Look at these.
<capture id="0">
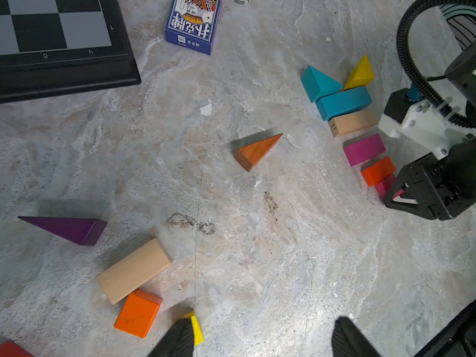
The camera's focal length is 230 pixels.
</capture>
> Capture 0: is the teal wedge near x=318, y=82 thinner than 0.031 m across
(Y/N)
N
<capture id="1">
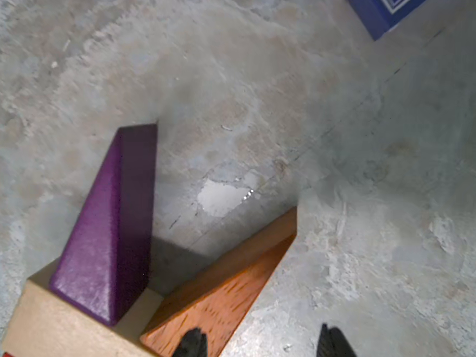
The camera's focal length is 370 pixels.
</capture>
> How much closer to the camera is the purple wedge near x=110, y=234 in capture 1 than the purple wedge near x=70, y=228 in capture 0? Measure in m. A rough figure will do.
0.09
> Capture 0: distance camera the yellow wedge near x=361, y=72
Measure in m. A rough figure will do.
0.35
